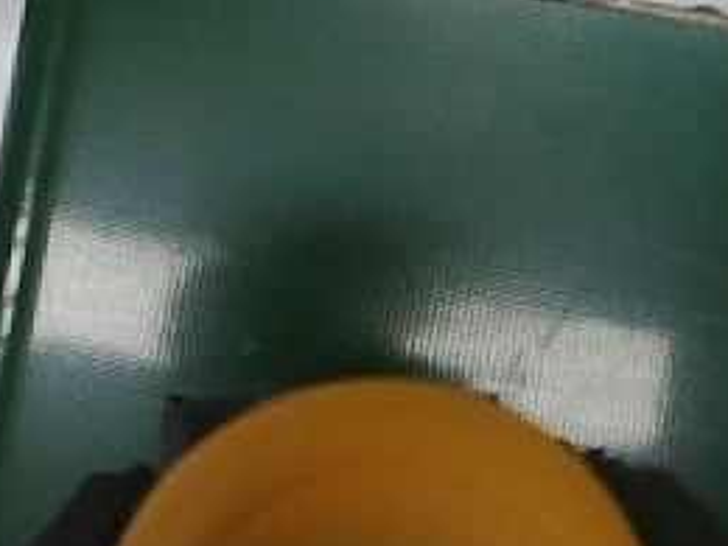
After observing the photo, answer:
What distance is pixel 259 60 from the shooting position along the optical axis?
0.204m

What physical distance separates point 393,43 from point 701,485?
0.080m

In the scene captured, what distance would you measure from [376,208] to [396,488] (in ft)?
0.356

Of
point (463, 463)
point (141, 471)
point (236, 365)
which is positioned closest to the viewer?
point (463, 463)

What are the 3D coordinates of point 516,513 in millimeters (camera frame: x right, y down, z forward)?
(11, 17, 99)

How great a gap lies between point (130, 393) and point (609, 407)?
71 millimetres

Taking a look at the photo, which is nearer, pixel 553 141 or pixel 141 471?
pixel 141 471

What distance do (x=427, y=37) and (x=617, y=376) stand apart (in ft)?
0.190

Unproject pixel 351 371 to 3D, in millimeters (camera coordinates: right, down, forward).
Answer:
(-2, 15, 204)

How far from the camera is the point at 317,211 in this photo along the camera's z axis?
0.669ft

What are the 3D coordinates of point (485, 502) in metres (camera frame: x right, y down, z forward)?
(0.009, 0.017, 0.099)

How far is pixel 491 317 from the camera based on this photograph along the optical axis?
0.204 metres

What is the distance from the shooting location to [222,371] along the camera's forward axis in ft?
0.667

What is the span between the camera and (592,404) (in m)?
0.204

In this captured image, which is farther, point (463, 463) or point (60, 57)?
point (60, 57)

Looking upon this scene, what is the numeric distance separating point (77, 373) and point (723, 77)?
0.106 m

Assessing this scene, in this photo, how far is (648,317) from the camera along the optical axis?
204 mm

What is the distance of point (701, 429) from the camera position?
20.4cm

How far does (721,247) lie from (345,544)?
0.123 m

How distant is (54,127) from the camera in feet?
0.671

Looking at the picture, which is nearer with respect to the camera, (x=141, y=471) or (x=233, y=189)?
(x=141, y=471)

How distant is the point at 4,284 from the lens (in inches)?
8.07

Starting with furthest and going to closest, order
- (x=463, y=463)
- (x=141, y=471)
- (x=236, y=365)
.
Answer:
(x=236, y=365), (x=141, y=471), (x=463, y=463)
